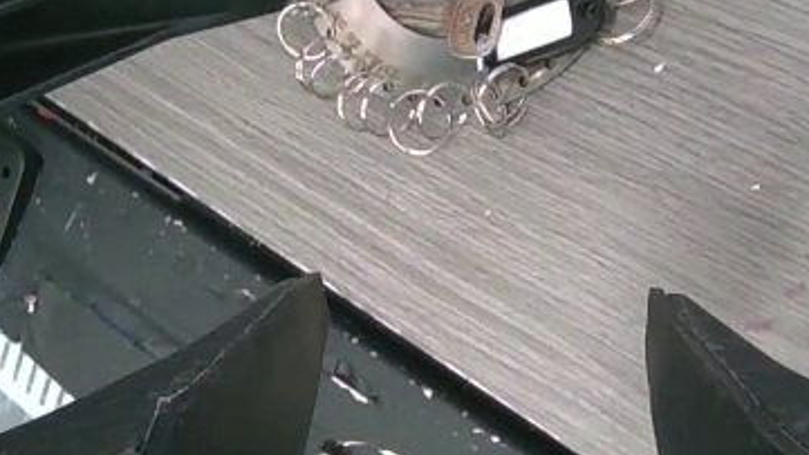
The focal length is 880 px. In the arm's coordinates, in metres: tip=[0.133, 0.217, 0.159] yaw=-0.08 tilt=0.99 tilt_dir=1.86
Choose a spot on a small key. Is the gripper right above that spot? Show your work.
Small key: at (554, 23)
Where the gripper would land: (704, 275)
Gap right in the image ≈ -0.047 m
Gap up in the image ≈ 0.082 m
Image right, in the arm's axes = (cos(yaw), sin(yaw)) = (cos(-0.08), sin(-0.08)) = (0.997, -0.080)
Image up, in the arm's axes = (-sin(yaw), cos(yaw)) = (0.080, 0.997)
Move = gap right × image right + gap up × image up = -0.047 × (0.997, -0.080) + 0.082 × (0.080, 0.997) = (-0.040, 0.086) m
Goal = tip + move = (0.133, 0.217) + (-0.040, 0.086) = (0.093, 0.303) m
Length of the move = √((-0.040)² + 0.086²) = 0.095 m
Lined up (within 0.02 m)? 0.095 ≥ 0.02, so no
